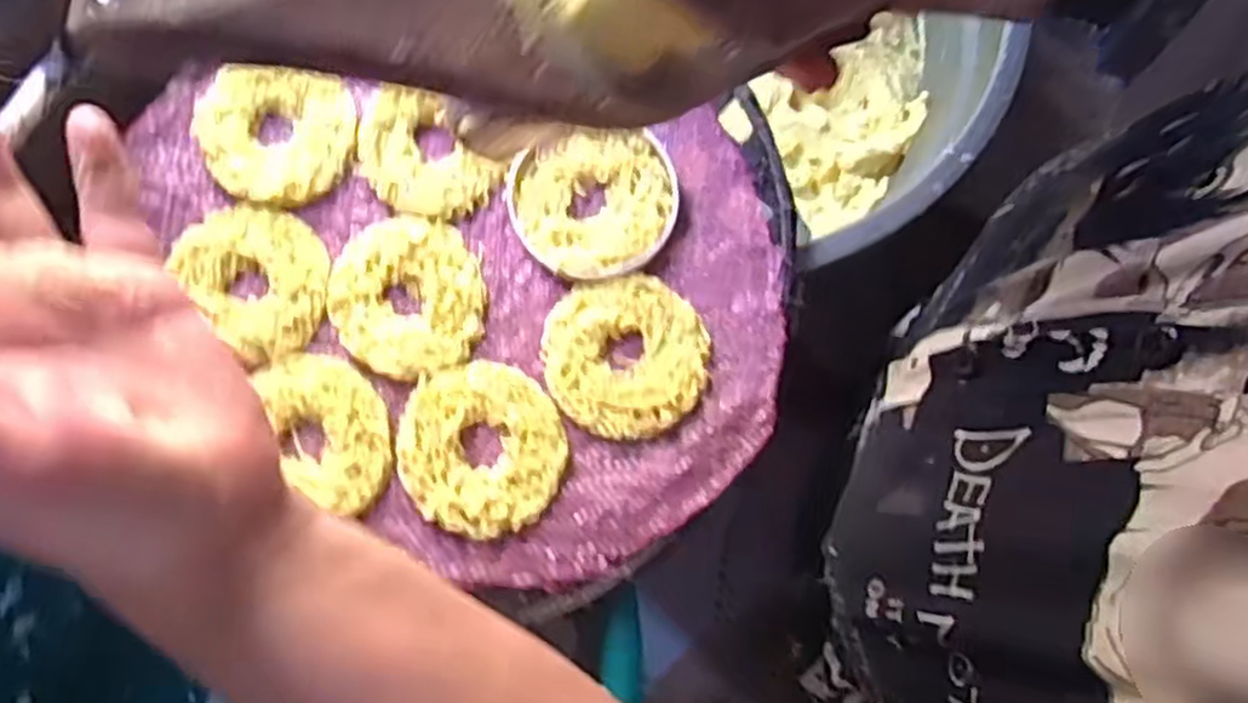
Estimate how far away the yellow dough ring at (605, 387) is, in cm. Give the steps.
Edges: (541, 356), (711, 356)
Physical size ≈ 8.3 cm
Apparent size = 711 - 541 = 170 px
Focal length ≈ 850 px
Depth = focal length × physical size / apparent size = 850 × 8.3 / 170 = 41.5 cm
